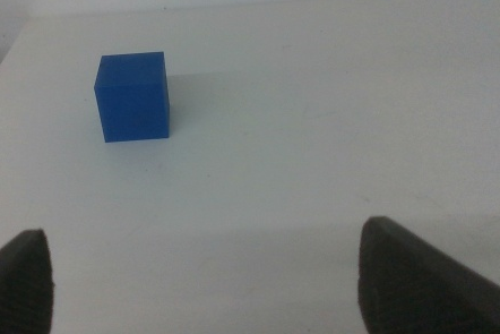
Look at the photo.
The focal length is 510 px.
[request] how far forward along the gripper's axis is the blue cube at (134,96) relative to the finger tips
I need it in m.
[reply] 0.256m.
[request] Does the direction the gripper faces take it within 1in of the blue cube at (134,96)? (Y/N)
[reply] N.
